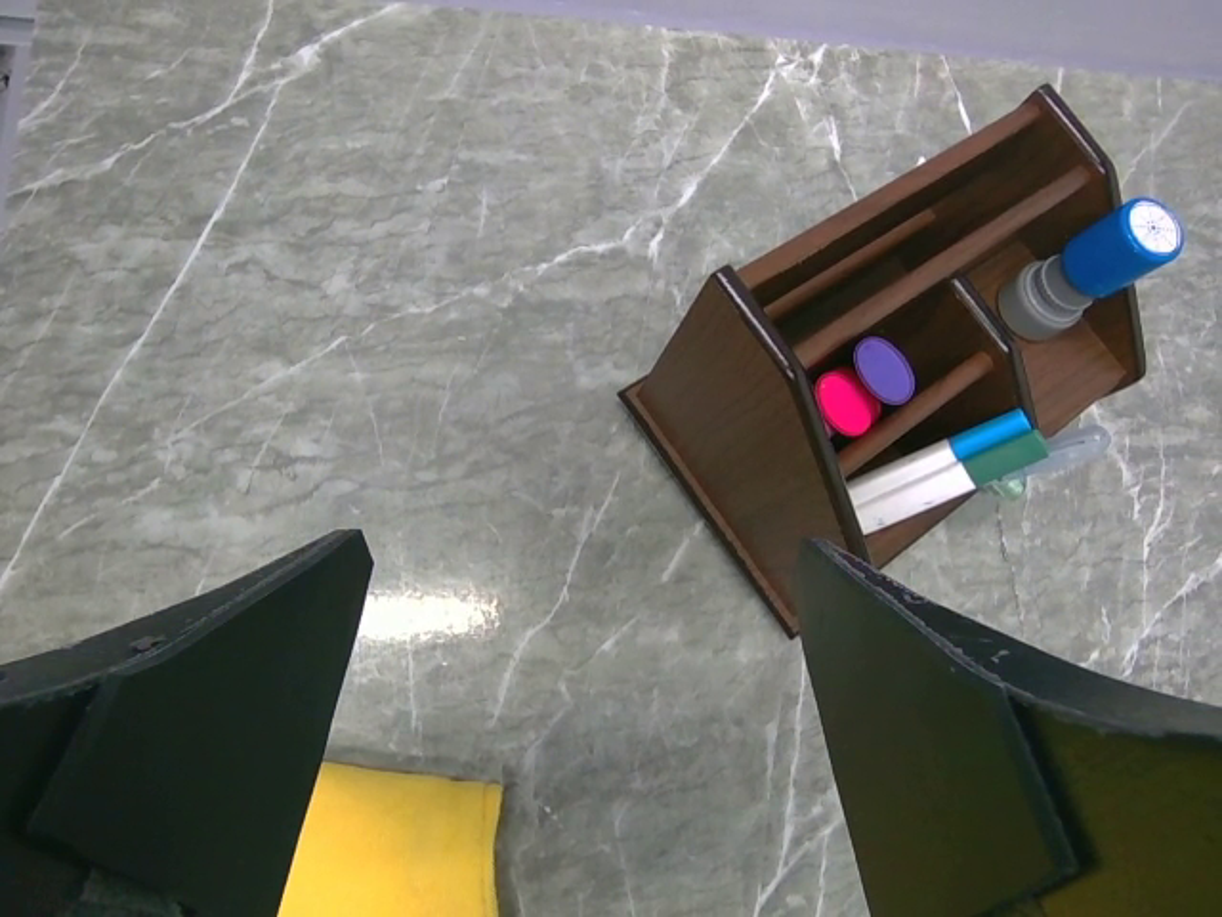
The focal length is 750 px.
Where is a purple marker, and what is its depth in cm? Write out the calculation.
Position in the image: (881, 365)
Endpoints: (857, 343), (910, 396)
Span in pixels = √((910 - 857)² + (396 - 343)²) = 75 px
Real span ≈ 2.6 cm
Depth = focal length × real span / span in pixels = 750 × 2.6 / 75 = 26.0 cm
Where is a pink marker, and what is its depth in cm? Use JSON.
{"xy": [842, 402], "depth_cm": 27.9}
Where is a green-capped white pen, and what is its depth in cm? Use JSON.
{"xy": [944, 472], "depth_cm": 31.0}
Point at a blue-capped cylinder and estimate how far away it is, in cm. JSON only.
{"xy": [1117, 249], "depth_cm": 28.0}
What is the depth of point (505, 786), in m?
0.328
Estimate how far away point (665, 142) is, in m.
0.435
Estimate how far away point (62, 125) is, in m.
0.371
